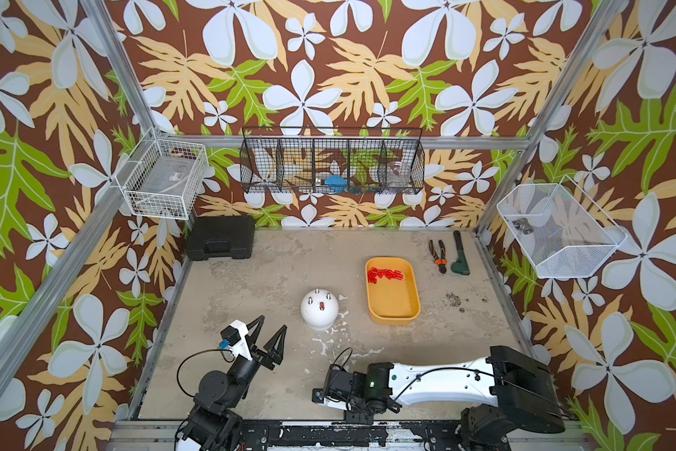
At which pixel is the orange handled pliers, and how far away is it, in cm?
(441, 262), 110.9 cm
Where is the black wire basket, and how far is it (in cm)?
(303, 160), 99.6 cm
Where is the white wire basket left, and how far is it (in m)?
(166, 179), 0.870 m
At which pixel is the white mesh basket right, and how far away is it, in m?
(563, 238), 0.827 m
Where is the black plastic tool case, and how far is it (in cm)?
(232, 237), 120.4 cm
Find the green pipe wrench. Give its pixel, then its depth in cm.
(460, 266), 109.9 cm
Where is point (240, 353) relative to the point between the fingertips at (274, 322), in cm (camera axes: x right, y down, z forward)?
-6.2, 5.4, -7.4
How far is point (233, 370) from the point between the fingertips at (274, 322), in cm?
14.1
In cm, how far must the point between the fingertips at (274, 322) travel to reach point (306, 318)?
18.7
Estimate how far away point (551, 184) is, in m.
0.881
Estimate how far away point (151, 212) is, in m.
0.809
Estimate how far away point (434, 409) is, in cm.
80.8
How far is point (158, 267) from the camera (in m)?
0.987
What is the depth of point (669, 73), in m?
0.573
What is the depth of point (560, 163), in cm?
84.7
